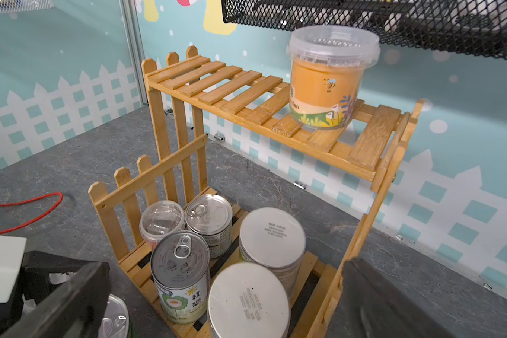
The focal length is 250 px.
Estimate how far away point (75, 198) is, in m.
0.54
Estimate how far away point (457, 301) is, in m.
0.37
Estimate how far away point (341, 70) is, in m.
0.18
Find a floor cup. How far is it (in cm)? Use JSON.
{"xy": [332, 51], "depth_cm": 17.9}
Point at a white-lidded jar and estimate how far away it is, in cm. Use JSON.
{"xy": [248, 305], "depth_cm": 25.7}
